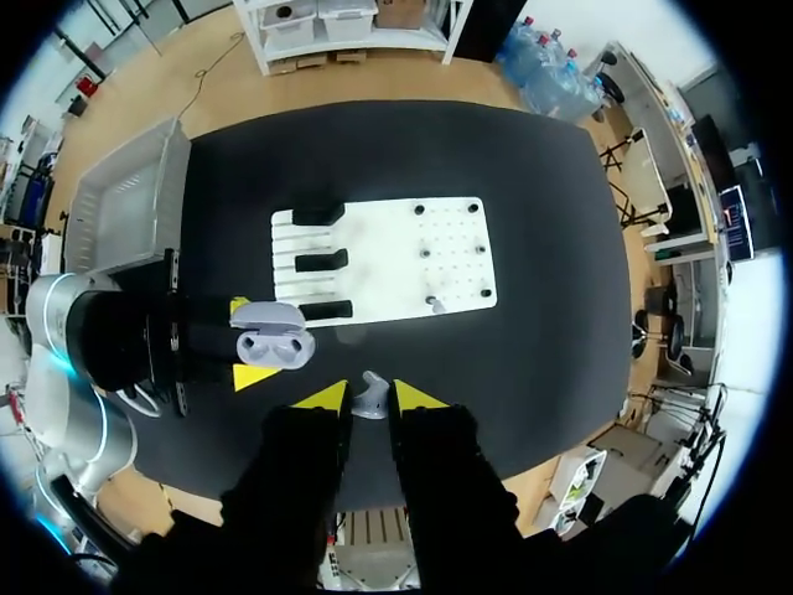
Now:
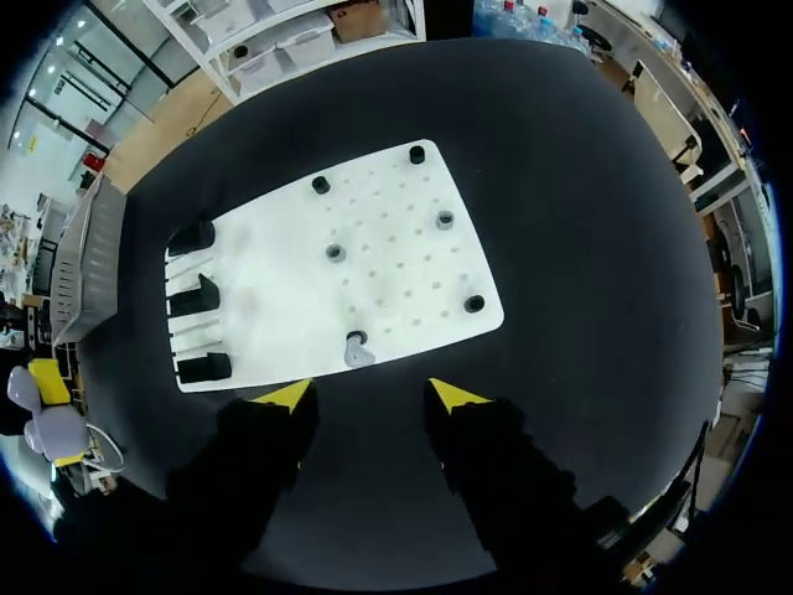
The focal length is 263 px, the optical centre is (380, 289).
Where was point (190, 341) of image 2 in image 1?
[299, 290]
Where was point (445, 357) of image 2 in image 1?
[468, 317]
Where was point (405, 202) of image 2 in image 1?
[462, 233]
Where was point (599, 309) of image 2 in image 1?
[543, 309]
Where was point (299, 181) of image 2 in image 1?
[403, 200]
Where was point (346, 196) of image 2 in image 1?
[431, 220]
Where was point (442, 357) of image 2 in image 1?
[467, 316]
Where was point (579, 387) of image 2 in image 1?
[527, 346]
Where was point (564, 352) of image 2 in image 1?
[522, 326]
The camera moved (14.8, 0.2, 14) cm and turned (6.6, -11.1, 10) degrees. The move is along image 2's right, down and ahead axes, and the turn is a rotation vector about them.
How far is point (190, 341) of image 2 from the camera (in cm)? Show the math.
Same point in image 1: (299, 290)
Lens distortion: too large to triangulate
Depth ~ 19.8 cm
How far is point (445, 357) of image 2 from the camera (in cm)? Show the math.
Same point in image 1: (468, 317)
Lens distortion: small
With the camera's turn undone = (468, 317) rotated by (-6.6, 11.1, -10) degrees = (538, 330)
Parallax in x = 538 - 445 = 93 px
Pixels from centre = 538 - 380 = 158 px
Depth = (focal length * move right - pixels from centre * move ahead) / parallax = (263 * 14.8 - 158 * 14) / 93 = (3892.4 - 2212) / 93 = 1680.4 / 93 = 18.1 cm
